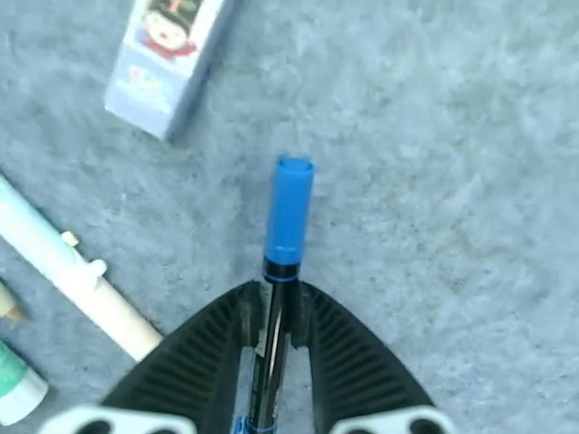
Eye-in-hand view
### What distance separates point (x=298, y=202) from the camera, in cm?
roughly 10.9 centimeters

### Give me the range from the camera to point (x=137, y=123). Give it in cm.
roughly 10.0 centimeters

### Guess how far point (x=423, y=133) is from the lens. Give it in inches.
roughly 4.5 inches

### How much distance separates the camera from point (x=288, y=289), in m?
roughly 0.120 meters

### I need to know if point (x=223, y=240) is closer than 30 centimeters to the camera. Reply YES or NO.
YES

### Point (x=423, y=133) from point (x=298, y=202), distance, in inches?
roughly 1.6 inches

